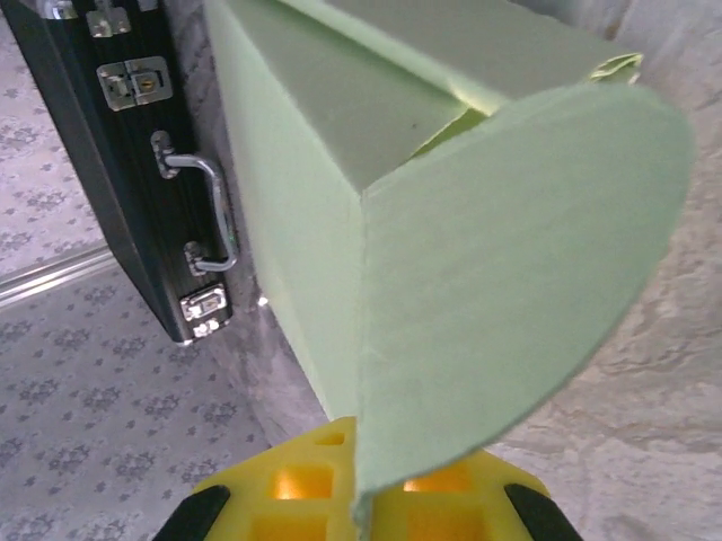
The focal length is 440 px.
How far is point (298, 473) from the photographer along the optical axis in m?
0.072

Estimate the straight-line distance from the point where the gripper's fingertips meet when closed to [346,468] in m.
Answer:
0.025

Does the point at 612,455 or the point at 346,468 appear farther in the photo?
the point at 612,455

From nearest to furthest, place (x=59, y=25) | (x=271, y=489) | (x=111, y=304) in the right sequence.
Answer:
1. (x=271, y=489)
2. (x=59, y=25)
3. (x=111, y=304)

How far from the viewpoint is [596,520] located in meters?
0.169

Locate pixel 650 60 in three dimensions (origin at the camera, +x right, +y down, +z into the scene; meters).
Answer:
(0.062, -0.045, 0.094)

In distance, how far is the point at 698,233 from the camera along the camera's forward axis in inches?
3.96

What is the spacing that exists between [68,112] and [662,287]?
37.1cm

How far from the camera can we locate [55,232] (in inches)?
27.35

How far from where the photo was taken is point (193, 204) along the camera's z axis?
1.150ft

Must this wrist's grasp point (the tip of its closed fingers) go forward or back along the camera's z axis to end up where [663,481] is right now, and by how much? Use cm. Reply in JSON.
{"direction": "forward", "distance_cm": 4.4}

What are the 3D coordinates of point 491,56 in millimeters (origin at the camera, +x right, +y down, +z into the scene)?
(25, -41, 84)

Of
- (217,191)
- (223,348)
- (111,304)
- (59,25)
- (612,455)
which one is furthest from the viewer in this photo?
(111,304)

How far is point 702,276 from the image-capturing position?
10.4 cm

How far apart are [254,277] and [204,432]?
0.402m

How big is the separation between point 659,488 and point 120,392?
2.318 feet

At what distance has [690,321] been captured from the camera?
11.1 cm

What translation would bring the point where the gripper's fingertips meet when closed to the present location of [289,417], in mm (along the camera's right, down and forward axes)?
(-80, 123, 380)

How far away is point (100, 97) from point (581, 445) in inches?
12.43

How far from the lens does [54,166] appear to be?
61.3 centimetres

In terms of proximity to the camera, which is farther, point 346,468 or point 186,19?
point 186,19

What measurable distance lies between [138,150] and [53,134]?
39.6 centimetres

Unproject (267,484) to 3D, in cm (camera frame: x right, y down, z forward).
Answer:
(-1.4, 3.3, 6.7)

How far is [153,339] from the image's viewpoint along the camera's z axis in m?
0.720

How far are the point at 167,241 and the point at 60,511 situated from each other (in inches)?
18.24

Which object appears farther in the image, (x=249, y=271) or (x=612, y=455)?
(x=249, y=271)

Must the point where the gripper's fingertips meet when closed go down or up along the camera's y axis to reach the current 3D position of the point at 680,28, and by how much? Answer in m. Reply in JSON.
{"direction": "up", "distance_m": 0.084}
